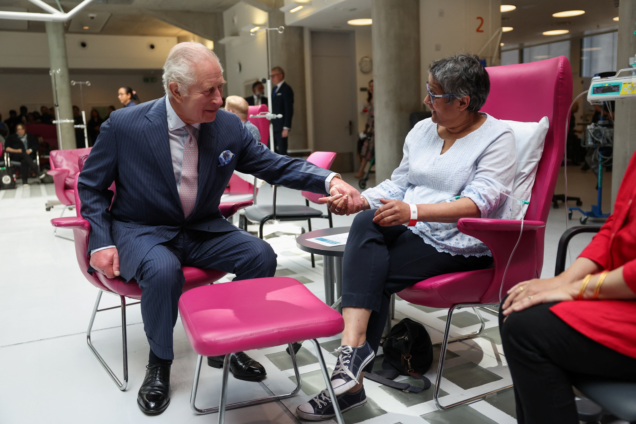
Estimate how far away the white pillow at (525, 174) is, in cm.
196.7
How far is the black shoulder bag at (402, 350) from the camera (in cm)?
204.1
